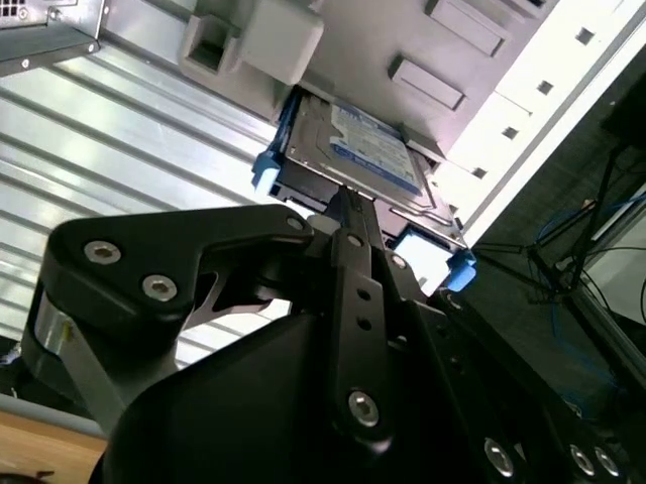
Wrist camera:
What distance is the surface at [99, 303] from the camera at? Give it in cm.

7.0 cm.

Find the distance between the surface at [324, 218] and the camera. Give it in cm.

13.8 cm.

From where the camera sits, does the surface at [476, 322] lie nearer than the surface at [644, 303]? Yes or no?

Yes.

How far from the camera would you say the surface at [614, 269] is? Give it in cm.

121.0 cm.

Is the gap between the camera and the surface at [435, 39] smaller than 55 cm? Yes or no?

Yes.

